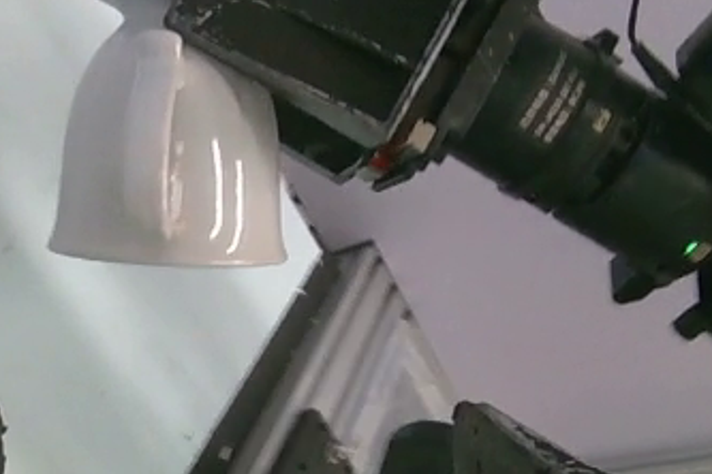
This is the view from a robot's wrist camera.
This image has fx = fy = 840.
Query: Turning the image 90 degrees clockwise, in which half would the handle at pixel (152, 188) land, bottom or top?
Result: Top.
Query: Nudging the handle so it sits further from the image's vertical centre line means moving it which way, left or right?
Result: Left.
